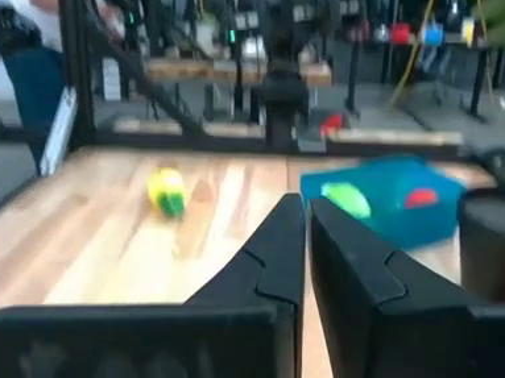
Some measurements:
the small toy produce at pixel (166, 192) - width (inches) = 1.9
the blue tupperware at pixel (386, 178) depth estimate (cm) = 60.2
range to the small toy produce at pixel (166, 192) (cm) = 55.1
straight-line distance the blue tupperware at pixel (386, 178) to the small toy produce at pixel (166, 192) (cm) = 30.1
